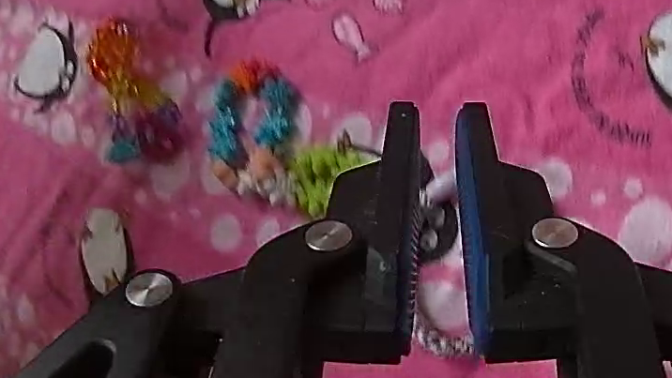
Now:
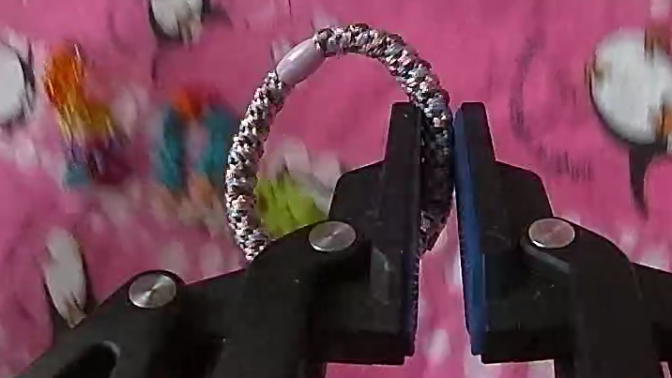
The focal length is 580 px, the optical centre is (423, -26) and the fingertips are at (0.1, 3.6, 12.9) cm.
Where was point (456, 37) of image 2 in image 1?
[518, 12]
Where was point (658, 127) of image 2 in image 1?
out of view
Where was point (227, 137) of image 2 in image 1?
[287, 109]
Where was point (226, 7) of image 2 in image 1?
out of view
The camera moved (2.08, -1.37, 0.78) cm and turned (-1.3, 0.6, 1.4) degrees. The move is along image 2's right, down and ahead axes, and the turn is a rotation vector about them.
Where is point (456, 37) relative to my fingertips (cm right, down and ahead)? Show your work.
In image 1: (518, 12)
Lens distortion: small
Without the rotation = (518, 12) rotated by (1.3, -0.6, -1.4) degrees = (512, -4)
Disparity in x = 512 − 456 = 56 px
Pixels from centre = 512 − 423 = 89 px
Depth = (focal length × move right − pixels from centre × move ahead) ÷ disparity = (580 × 2.08 − 89 × 0.78) ÷ 56 = (1206.4 − 69.42) ÷ 56 = 1136.98 ÷ 56 = 20.3 cm
Right of the camera = (x − centre x) × depth ÷ focal length = (456 − 423) × 20.3 ÷ 580 = 1.2 cm
Down from the camera = (y − centre y) × depth ÷ focal length = (37 − (-26)) × 20.3 ÷ 580 = 2.2 cm
Offset = (right, down, depth) − fingertips = (1.2, 2.2, 20.3) − (0.1, 3.6, 12.9) = (1.1, -1.4, 7.4) cm
Would the fingertips close on that exact spot? no
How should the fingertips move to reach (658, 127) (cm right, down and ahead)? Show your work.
In image 1: out of view, so can't triangulate
Depth by eye ≈ 16.9 cm
Right of the camera ≈ 7.4 cm
Down from the camera ≈ 4.8 cm
Offset = (right, down, depth) − fingertips = (7.4, 4.8, 16.9) − (0.1, 3.6, 12.9) = (7.3, 1.2, 4.0) cm
Would the fingertips close on that exact spot? no
